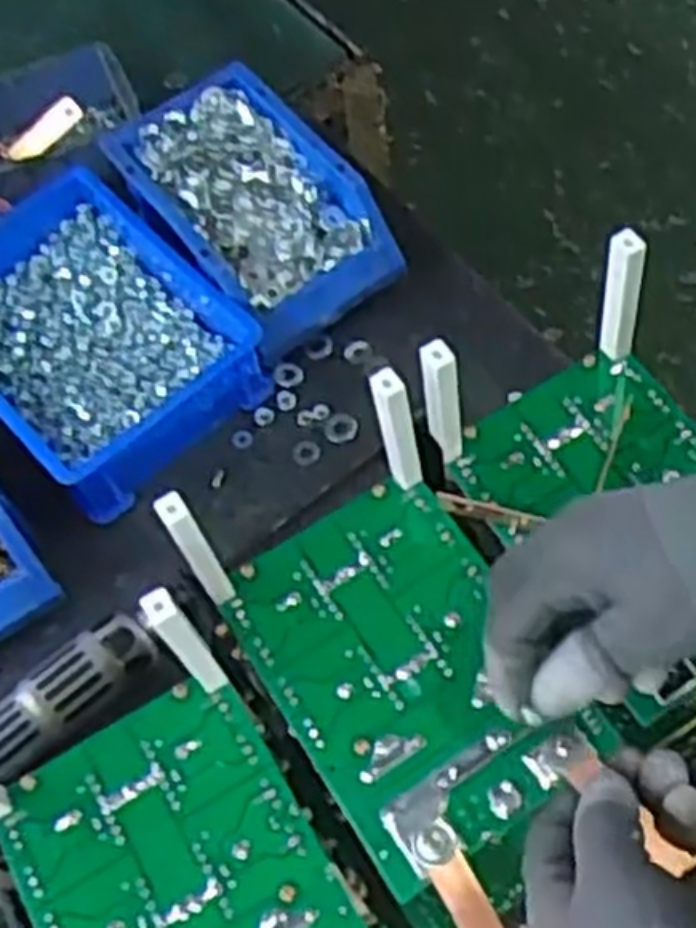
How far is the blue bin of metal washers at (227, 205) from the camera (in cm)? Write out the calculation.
Edges: (169, 100), (343, 316)
Real size ≈ 18.0 cm
Size in pixels = √((343 - 169)² + (316 - 100)²) = 277 px
Focal length ≈ 1140 px
Distance = focal length × real size / size in pixels = 1140 × 18.0 / 277 = 74.1 cm
